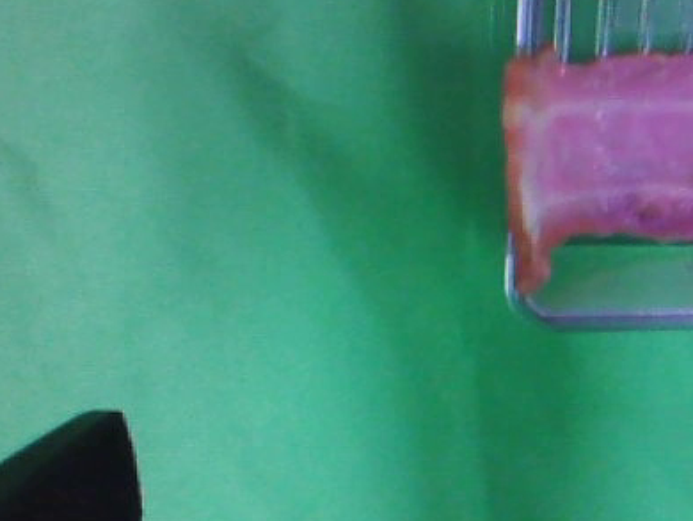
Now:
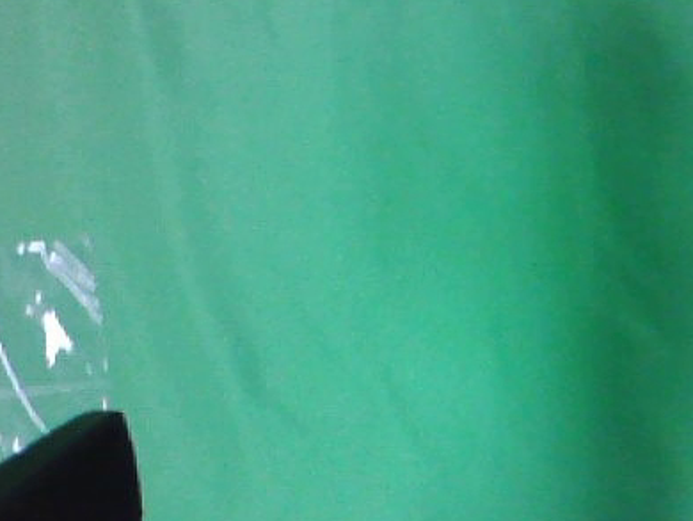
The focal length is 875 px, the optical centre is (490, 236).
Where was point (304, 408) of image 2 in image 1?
out of view
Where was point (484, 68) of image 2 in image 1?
[348, 385]
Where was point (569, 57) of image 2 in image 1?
[464, 369]
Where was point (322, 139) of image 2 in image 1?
hidden
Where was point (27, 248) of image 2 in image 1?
out of view
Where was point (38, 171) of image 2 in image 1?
out of view
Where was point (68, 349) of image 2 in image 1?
out of view
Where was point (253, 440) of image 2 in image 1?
out of view
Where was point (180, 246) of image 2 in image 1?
out of view
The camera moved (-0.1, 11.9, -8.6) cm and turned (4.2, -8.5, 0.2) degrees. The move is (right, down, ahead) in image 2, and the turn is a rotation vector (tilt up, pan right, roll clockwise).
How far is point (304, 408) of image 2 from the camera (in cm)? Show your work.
Same point in image 1: out of view, so can't triangulate
Depth ≈ 34.3 cm
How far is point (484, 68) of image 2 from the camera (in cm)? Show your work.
Same point in image 1: (348, 385)
Lens distortion: small
Without the rotation = (348, 385) rotated by (-4.2, 8.5, -0.2) degrees = (479, 450)
Shift in y = 450 - 68 = 382 px
Pixels from centre = 450 - 236 = 214 px
Depth = (focal length * move down - pixels from centre * move ahead) / shift = (875 * 11.9 - 214 * (-8.6)) / 382 = (10412.5 - (-1840.4)) / 382 = 12252.9 / 382 = 32.1 cm
